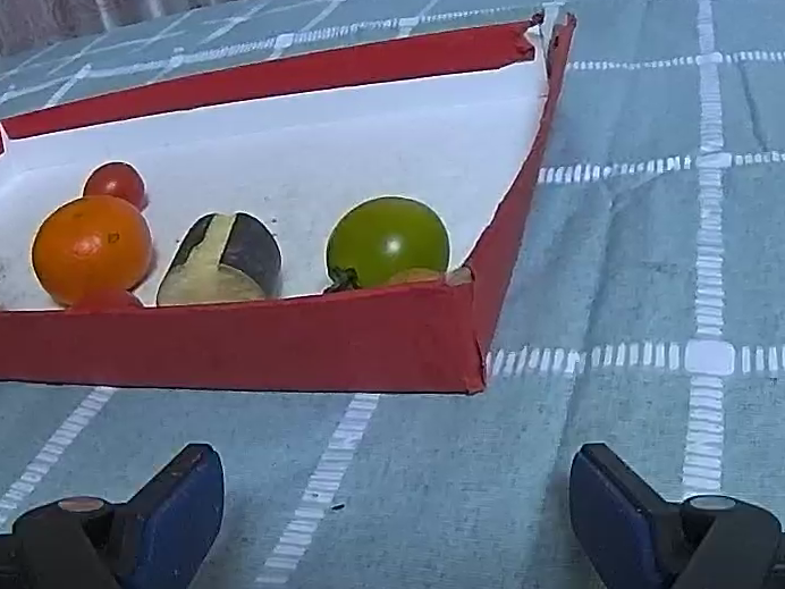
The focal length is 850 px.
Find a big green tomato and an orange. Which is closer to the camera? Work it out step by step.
Big green tomato: pixel (385, 236), depth ≈ 23.7 cm
Orange: pixel (95, 242), depth ≈ 28.9 cm
Depths: 23.7 < 28.9
Closer to the camera: big green tomato
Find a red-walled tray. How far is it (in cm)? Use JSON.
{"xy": [397, 339], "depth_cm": 21.2}
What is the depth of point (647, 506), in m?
0.100
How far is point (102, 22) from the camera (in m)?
1.294
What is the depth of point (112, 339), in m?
0.241
